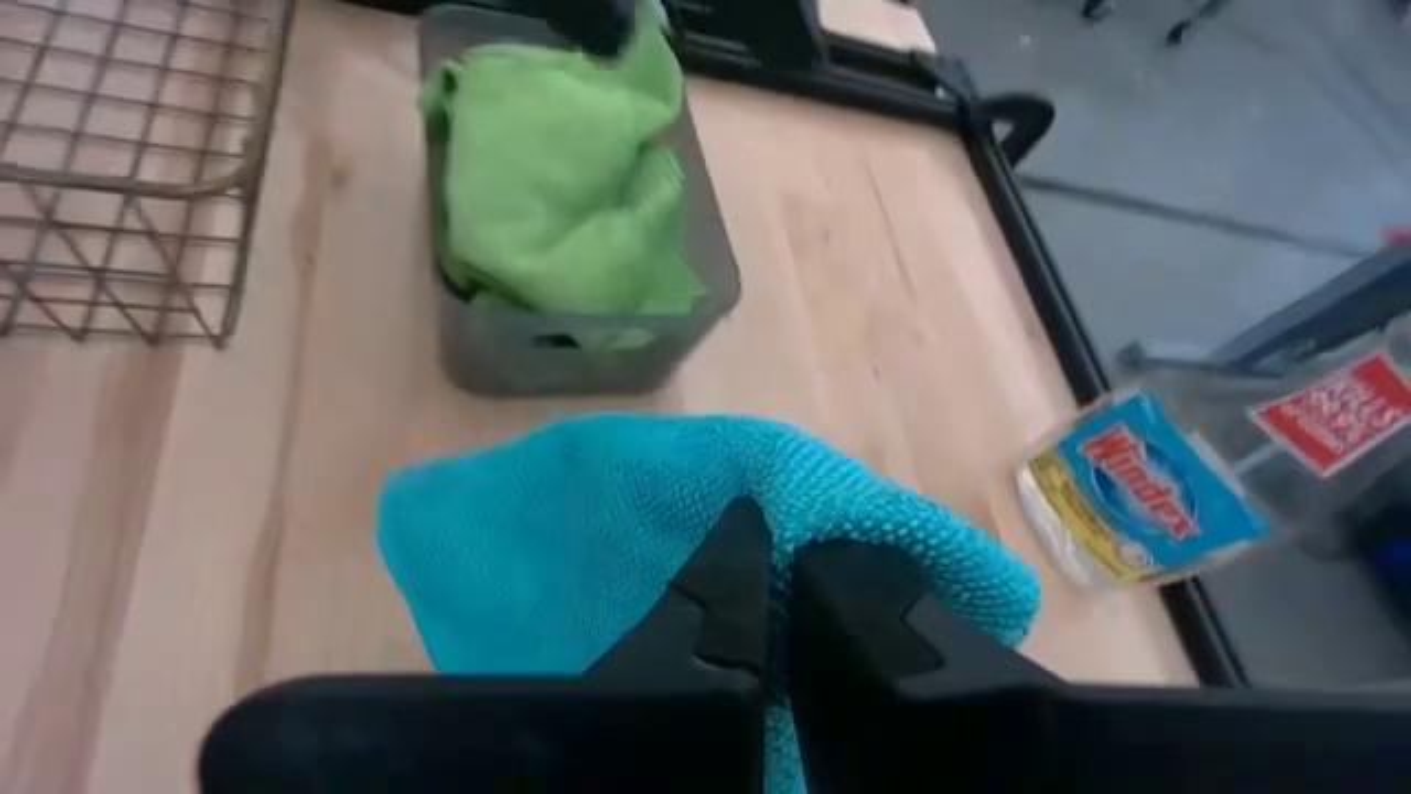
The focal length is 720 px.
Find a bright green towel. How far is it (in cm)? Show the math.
Position in the image: (552, 120)
Endpoints: (443, 184), (675, 159)
Apparent span = √((675 - 443)² + (184 - 159)²) = 233 px
Real span ≈ 11.2 cm
Distance from the camera = focal length · real span / apparent span = 720 · 11.2 / 233 = 34.6 cm
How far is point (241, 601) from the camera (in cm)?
27.6
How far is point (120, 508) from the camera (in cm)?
27.6
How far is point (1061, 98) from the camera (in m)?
2.63
